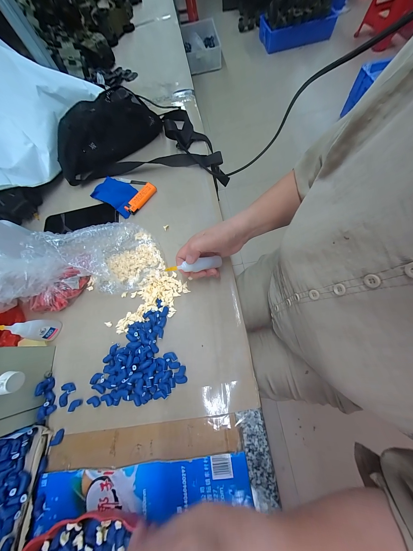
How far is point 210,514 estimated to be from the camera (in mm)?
158

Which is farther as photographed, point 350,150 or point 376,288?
point 350,150

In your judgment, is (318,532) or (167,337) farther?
(167,337)

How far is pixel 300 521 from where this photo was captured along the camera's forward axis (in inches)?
6.64

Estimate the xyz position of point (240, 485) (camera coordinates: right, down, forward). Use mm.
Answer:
(42, 258, 225)

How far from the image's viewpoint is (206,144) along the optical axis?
46.2cm

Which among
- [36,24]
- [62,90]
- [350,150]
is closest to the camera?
[350,150]

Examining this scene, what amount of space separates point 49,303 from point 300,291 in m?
0.405

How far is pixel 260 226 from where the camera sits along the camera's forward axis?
12.27 inches

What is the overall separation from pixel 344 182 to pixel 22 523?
552 millimetres

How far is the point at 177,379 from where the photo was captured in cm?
27.1

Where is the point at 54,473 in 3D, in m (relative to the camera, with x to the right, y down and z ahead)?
(-0.211, 0.275, 0.253)

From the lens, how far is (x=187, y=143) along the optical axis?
447mm

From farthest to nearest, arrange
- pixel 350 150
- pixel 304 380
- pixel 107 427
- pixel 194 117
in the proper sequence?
pixel 194 117 → pixel 304 380 → pixel 107 427 → pixel 350 150

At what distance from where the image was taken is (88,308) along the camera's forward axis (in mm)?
331

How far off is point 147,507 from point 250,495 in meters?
0.128

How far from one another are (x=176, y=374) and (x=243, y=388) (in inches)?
3.91

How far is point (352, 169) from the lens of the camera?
0.186 metres

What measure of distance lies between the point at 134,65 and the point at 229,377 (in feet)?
4.297

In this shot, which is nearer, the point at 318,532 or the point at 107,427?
the point at 318,532

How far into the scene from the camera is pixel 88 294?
34.2cm

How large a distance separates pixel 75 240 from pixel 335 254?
0.353 metres

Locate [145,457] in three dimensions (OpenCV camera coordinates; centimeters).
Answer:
(-8.2, 24.5, 24.6)
